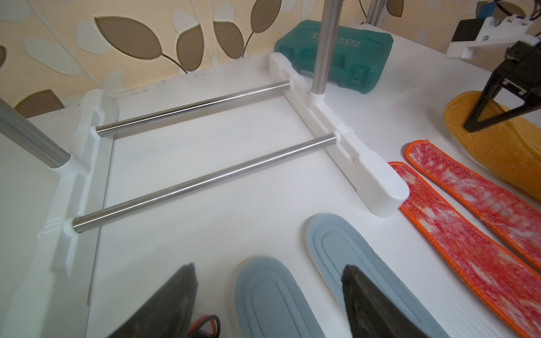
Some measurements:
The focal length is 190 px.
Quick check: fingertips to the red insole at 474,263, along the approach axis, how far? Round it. About 0.08 m along the axis.
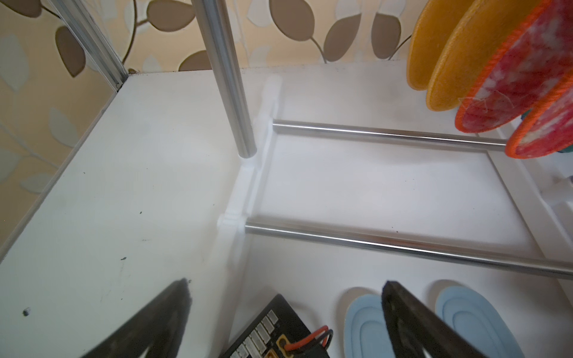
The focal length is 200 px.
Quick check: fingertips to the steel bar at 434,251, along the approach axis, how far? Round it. About 0.09 m along the axis.
